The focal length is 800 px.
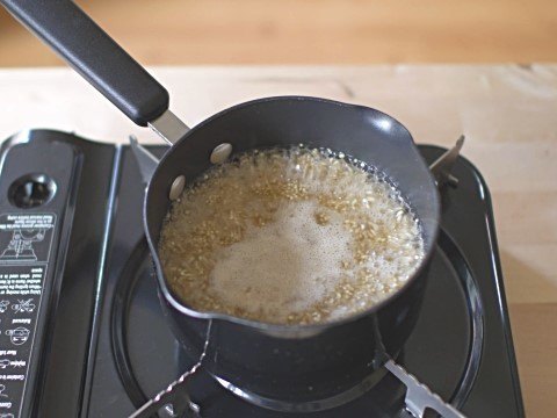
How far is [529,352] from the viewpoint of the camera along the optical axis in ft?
2.33

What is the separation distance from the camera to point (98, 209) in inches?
29.2

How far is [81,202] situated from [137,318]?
0.45 ft

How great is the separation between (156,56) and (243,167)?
0.40 metres

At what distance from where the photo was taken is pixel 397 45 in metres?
1.04

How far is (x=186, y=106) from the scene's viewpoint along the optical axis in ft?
2.87

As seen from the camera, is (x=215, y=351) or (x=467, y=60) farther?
(x=467, y=60)

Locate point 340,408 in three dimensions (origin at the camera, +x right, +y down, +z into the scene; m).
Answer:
(0.05, 0.15, 0.62)

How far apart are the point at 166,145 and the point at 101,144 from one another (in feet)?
0.21

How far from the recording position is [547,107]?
0.88 metres

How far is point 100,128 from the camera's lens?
33.9 inches

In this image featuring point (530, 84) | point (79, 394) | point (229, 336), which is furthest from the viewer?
point (530, 84)

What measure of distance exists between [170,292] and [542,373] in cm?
35

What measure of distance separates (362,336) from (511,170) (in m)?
0.37

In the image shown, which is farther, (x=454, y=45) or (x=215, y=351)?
(x=454, y=45)

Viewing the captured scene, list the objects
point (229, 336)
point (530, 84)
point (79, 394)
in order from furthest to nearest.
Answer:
point (530, 84), point (79, 394), point (229, 336)

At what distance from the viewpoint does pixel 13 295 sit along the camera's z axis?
666 mm

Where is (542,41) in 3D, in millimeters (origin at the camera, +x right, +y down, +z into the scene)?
(343, -218, 1045)

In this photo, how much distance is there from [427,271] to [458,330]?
15 cm

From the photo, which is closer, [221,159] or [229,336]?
[229,336]

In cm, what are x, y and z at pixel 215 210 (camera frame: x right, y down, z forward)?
(-5, 0, 66)

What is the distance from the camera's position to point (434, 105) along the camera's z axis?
0.88 metres

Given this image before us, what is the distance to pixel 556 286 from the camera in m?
0.75
